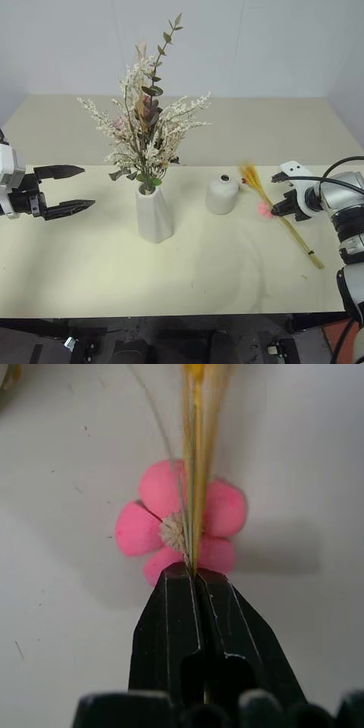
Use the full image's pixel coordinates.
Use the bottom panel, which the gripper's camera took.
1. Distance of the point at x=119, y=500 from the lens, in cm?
About 11.4 cm
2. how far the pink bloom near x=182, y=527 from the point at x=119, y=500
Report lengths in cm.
About 3.2 cm
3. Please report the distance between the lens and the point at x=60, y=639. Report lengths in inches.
About 4.7 in
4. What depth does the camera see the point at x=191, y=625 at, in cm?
About 6.5 cm
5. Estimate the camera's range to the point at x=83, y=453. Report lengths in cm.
About 11.3 cm
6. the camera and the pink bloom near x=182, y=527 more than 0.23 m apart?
No
